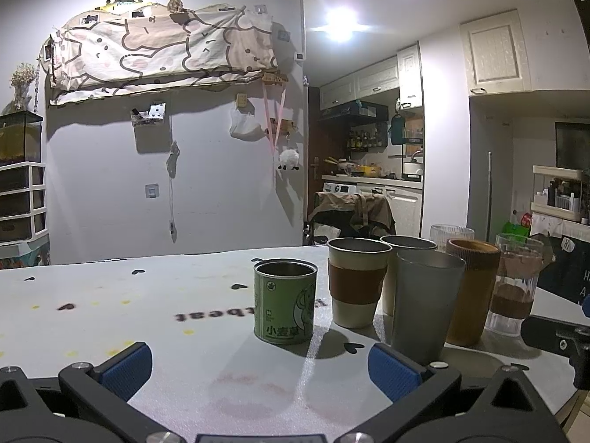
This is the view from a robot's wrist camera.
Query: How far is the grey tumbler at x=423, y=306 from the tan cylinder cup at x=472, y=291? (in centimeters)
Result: 8.8 centimeters.
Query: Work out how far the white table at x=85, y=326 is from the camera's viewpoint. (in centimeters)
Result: 38.1 centimeters.
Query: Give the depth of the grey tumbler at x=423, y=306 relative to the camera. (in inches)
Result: 11.0 inches.
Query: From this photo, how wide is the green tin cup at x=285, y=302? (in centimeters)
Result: 6.7 centimeters.
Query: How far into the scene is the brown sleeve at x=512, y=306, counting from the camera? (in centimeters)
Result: 32.5 centimeters.
